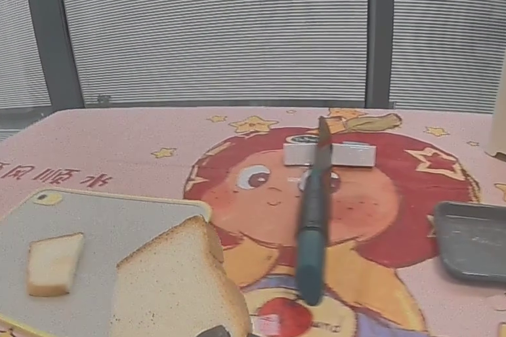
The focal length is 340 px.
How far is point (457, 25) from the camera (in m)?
1.088
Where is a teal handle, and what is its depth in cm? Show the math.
Pixel: (311, 241)
Opposite edges: (308, 305), (311, 229)
Size in pixels = sqrt((311 - 308)^2 + (305 - 229)^2) = 76 px
True size: about 5.2 cm
Depth = focal length * true size / size in pixels = 340 * 5.2 / 76 = 23.3 cm
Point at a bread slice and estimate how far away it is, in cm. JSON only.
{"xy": [52, 258], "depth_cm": 28.1}
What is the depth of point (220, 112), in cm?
68.4
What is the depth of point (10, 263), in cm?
28.9
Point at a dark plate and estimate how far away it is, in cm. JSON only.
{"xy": [490, 244], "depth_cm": 25.5}
